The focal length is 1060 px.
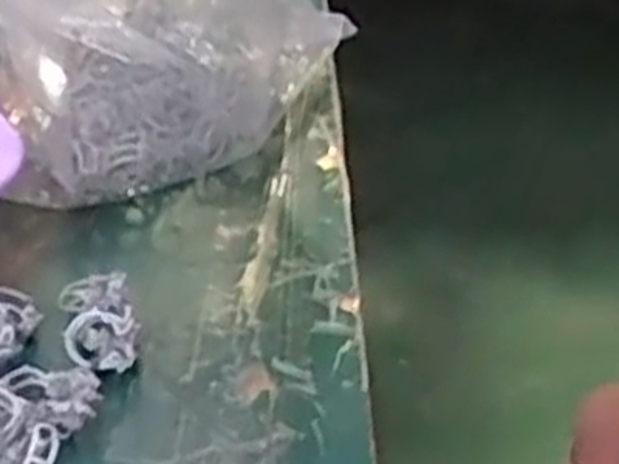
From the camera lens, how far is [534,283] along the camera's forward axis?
64.20 inches

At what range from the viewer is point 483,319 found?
62.45 inches

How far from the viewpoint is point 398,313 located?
149.8 centimetres

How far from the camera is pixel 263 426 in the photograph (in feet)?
1.398

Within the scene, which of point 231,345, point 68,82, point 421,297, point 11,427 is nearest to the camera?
point 11,427

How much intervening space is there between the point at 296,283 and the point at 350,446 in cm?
9.2

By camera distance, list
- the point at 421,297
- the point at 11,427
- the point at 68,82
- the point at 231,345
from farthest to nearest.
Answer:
the point at 421,297 > the point at 68,82 > the point at 231,345 > the point at 11,427

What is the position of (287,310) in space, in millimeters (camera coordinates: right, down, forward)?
(-10, 35, 479)

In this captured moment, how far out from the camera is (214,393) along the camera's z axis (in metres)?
0.439

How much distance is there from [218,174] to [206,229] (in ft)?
0.137

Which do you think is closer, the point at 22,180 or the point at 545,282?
the point at 22,180

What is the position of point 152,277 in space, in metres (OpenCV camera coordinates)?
(-0.072, 0.021, 0.482)

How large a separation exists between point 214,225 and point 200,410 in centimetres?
11.8

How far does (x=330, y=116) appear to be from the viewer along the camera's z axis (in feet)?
1.960

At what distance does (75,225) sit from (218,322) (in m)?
0.098

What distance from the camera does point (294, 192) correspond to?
543 mm

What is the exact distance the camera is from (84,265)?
1.623 feet

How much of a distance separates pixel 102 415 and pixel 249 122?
192mm

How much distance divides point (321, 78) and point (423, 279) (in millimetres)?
942

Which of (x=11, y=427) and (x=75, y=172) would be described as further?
(x=75, y=172)

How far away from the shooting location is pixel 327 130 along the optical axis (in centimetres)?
58.9

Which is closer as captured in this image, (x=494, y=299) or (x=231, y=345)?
(x=231, y=345)

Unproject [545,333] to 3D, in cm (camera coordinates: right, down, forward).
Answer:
(36.4, 15.6, 165.7)
